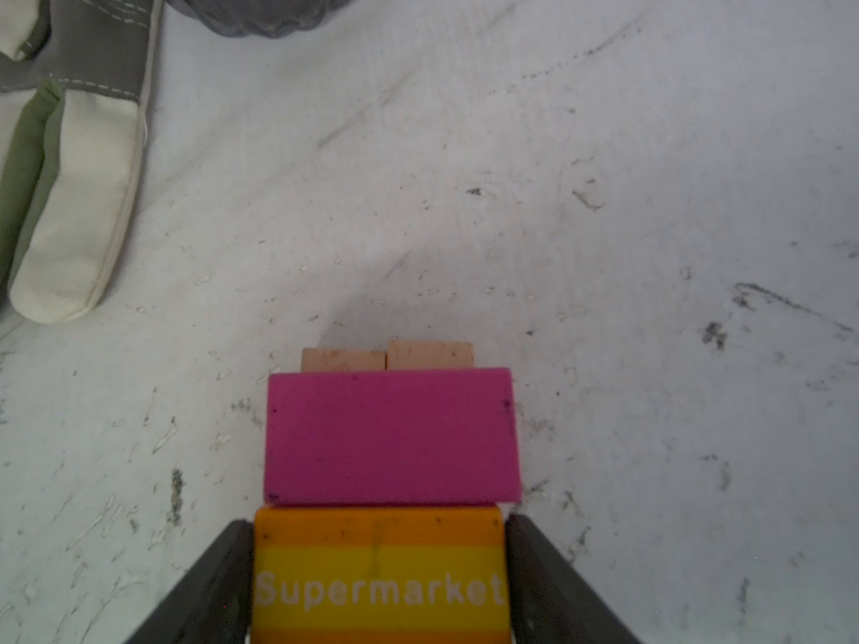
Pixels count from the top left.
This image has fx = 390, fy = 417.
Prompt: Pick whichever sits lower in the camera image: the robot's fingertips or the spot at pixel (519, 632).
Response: the spot at pixel (519, 632)

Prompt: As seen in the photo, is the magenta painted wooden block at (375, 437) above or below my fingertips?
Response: above

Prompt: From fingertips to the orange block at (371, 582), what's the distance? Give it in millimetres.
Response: 10 millimetres

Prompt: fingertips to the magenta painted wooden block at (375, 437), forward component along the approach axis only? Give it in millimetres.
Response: 10 millimetres

